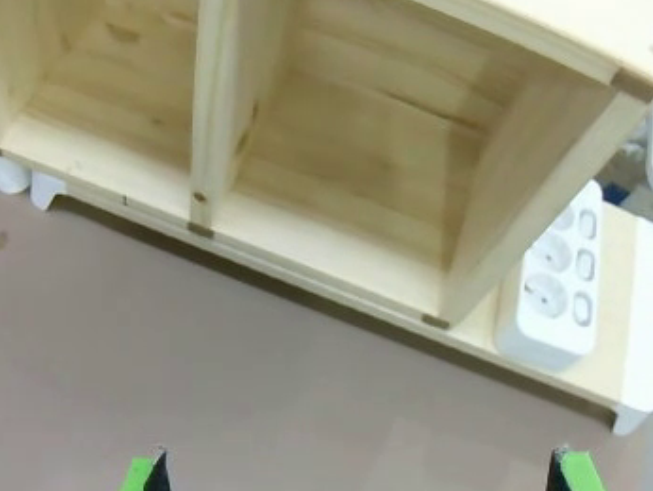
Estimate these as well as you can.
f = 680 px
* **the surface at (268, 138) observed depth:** 546 mm
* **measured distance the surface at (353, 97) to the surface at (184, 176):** 165 mm
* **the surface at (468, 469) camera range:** 516 mm
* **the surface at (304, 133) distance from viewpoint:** 556 mm
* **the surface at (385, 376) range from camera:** 543 mm
